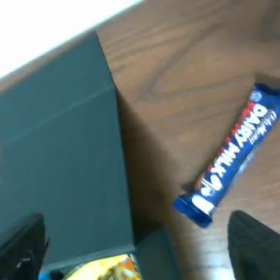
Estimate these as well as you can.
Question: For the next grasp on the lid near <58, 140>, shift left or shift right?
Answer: left

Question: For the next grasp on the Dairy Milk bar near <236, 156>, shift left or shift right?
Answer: right

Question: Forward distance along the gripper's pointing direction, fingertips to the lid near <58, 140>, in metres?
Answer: ~0.217 metres

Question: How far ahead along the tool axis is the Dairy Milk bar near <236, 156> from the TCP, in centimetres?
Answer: ~12.9 centimetres

